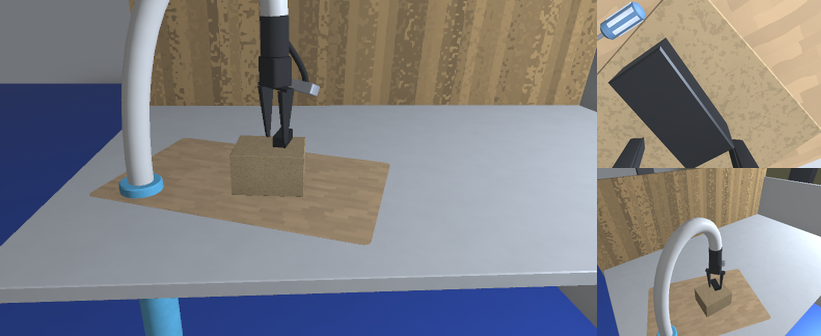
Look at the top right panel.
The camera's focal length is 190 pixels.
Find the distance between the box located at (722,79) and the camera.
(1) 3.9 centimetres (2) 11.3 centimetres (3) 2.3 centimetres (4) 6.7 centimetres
2

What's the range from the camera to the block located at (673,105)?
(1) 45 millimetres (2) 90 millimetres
2

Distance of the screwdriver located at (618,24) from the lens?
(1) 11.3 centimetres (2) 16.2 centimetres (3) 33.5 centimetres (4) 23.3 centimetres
2

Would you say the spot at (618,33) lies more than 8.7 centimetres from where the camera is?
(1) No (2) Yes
2

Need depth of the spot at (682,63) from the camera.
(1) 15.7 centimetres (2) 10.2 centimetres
2

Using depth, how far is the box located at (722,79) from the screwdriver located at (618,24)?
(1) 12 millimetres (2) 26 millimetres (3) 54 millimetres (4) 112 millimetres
4

